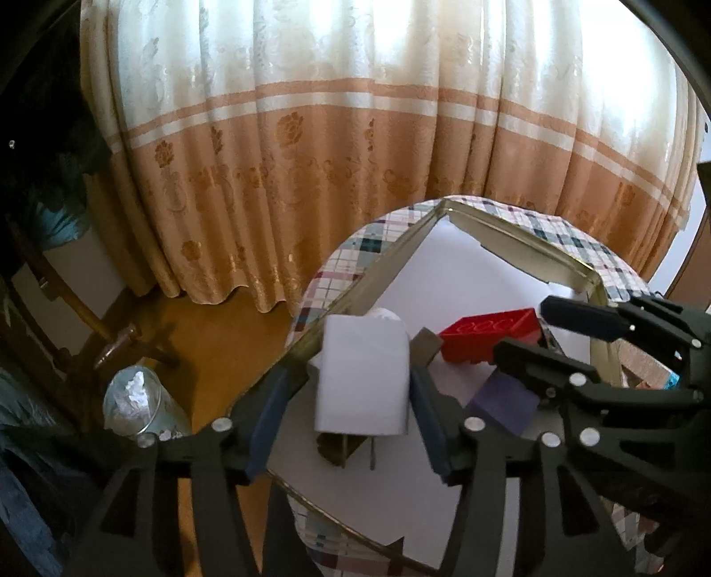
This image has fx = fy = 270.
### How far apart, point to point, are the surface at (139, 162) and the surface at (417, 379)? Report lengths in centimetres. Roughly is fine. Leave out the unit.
90

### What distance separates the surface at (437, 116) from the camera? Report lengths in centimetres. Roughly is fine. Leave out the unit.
43

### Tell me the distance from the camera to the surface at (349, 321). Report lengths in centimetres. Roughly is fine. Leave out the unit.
12

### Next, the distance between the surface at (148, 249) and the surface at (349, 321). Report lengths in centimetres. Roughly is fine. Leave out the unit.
101

